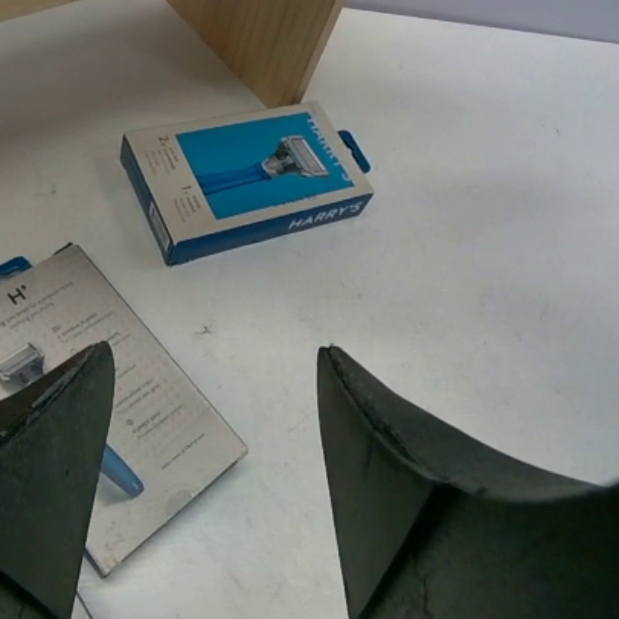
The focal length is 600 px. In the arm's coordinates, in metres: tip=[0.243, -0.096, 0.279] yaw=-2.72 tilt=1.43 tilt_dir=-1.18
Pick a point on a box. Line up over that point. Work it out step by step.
Box: at (226, 183)
Spot straight below the gripper: (135, 517)
Offset right in the picture ≈ 0.046 m
Offset up in the picture ≈ 0.257 m
Picture right, in the arm's axes = (cos(yaw), sin(yaw)) = (cos(-2.72), sin(-2.72)) = (-0.912, -0.409)
Picture up, in the arm's axes = (-sin(yaw), cos(yaw)) = (0.409, -0.912)
Move = offset right × picture right + offset up × picture up = 0.046 × (-0.912, -0.409) + 0.257 × (0.409, -0.912) = (0.063, -0.253) m
Target = tip + move = (0.243, -0.096) + (0.063, -0.253) = (0.306, -0.349) m
Distance to move = √(0.063² + (-0.253)²) = 0.261 m
Lined up to begin with (within 0.02 m)? 0.261 ≥ 0.02, so no
